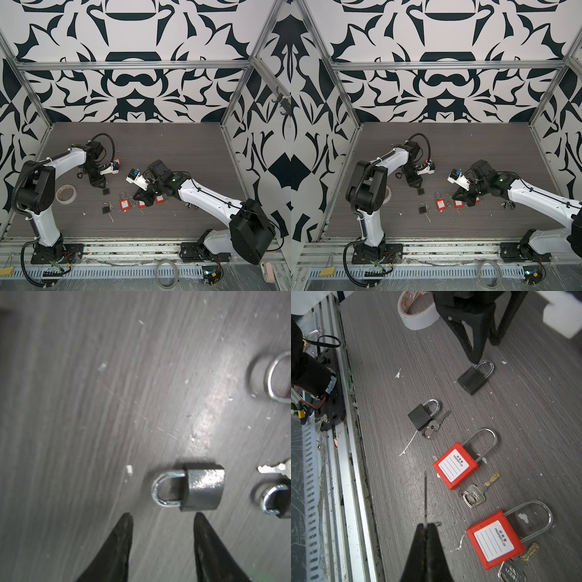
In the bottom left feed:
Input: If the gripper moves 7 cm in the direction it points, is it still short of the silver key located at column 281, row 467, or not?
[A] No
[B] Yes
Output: [A]
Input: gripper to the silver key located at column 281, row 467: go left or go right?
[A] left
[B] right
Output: [B]
